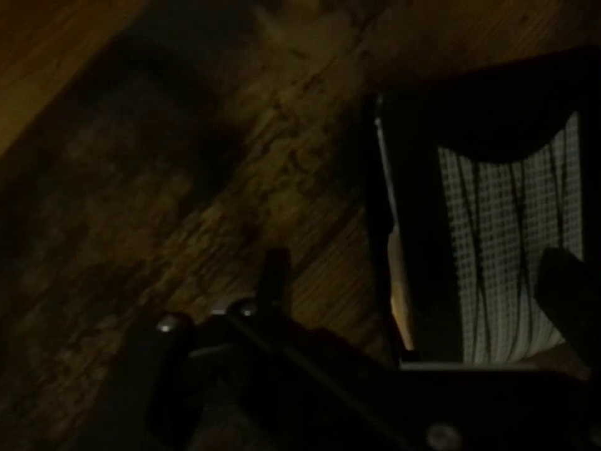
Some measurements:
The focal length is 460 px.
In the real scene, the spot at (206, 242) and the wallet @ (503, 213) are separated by 9.7cm, point to point.
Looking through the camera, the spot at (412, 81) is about 15.8cm away.
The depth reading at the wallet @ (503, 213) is 14.4cm.
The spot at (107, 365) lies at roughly 15.5cm from the camera.
